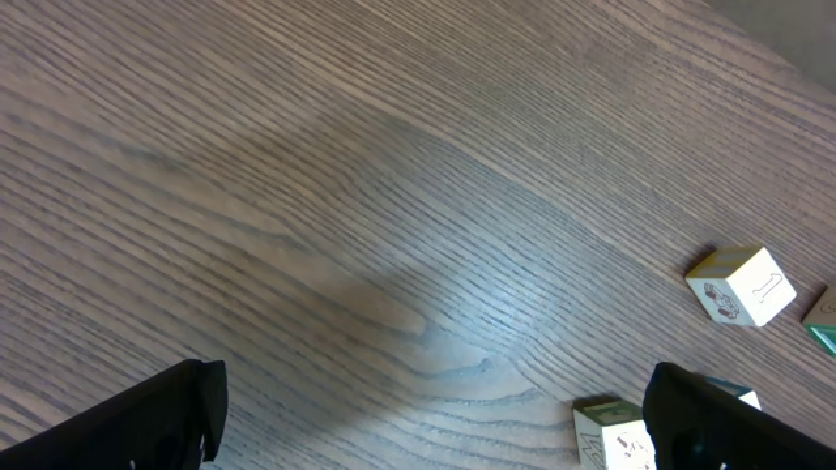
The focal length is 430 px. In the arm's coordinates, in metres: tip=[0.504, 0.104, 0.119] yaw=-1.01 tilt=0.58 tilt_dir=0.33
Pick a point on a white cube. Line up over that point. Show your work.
White cube: at (738, 281)
Where the gripper would land: (382, 328)
Error right in the image: about 0.177 m
Error up in the image: about 0.026 m
Image right, in the arm's axes = (cos(yaw), sin(yaw)) = (cos(-1.01), sin(-1.01)) = (0.532, -0.847)
Image up, in the arm's axes = (-sin(yaw), cos(yaw)) = (0.847, 0.532)
Move = error right * image right + error up * image up = 0.177 * (0.532, -0.847) + 0.026 * (0.847, 0.532) = (0.116, -0.136) m
New position = tip + move = (0.504, 0.104) + (0.116, -0.136) = (0.620, -0.032) m
Distance to move = sqrt(0.116^2 + (-0.136)^2) = 0.179 m
Lined up already (within 0.02 m)? 0.179 >= 0.02, so no
